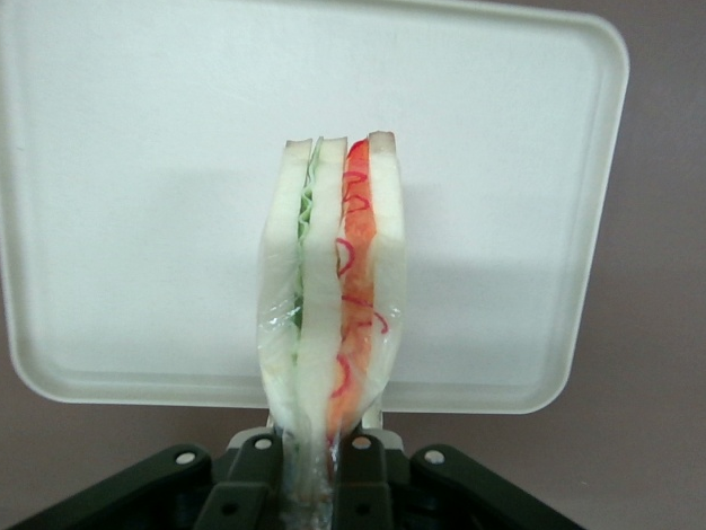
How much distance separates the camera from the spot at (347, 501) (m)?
0.087 m
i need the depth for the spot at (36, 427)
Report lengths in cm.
30.6 cm
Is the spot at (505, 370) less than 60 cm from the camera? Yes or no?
yes
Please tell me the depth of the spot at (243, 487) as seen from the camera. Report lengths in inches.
3.7 in
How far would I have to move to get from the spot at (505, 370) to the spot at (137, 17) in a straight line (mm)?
331 mm
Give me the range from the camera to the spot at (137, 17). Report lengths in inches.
10.0 in
